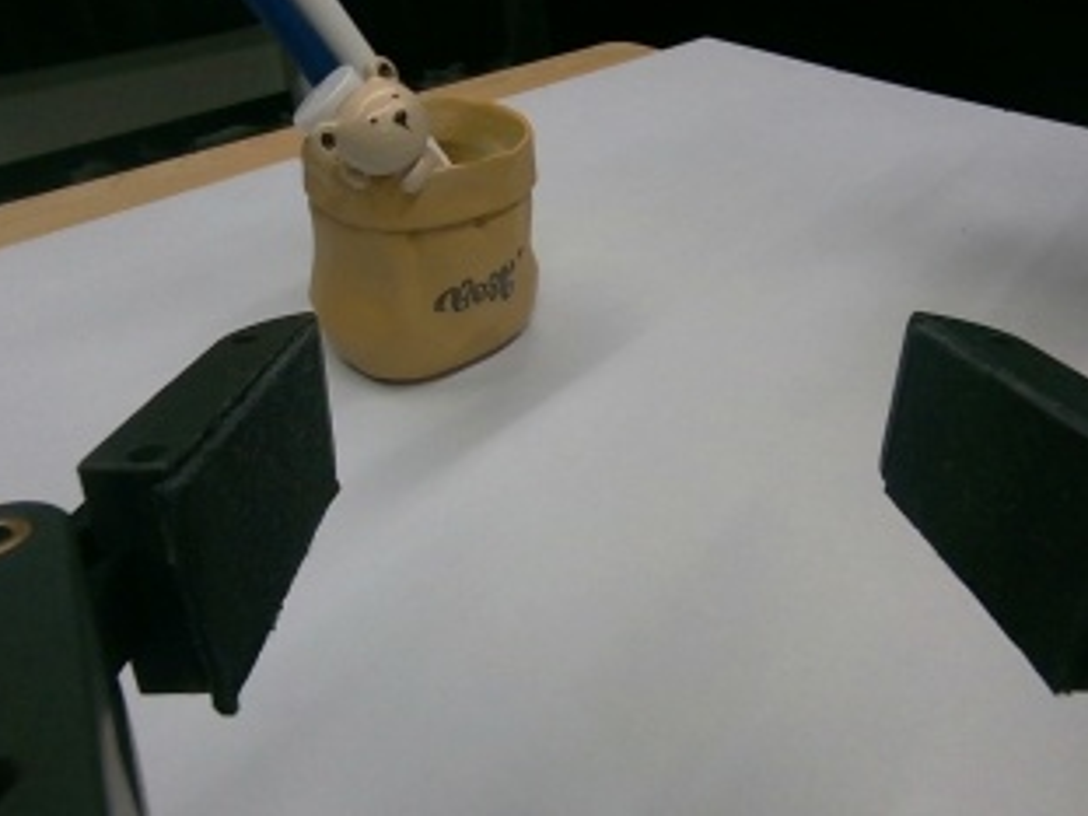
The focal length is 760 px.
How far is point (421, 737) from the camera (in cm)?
17.5
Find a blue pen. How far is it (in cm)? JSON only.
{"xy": [292, 36], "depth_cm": 24.4}
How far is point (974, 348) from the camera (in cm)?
9.4
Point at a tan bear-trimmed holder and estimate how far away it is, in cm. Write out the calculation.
Location: (425, 271)
Edges: (315, 247), (528, 232)
Span in pixels = sqrt((528 - 315)^2 + (247 - 232)^2) = 214 px
True span ≈ 7.4 cm
Distance = focal length * true span / span in pixels = 760 * 7.4 / 214 = 26.3 cm
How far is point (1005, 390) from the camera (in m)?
0.087
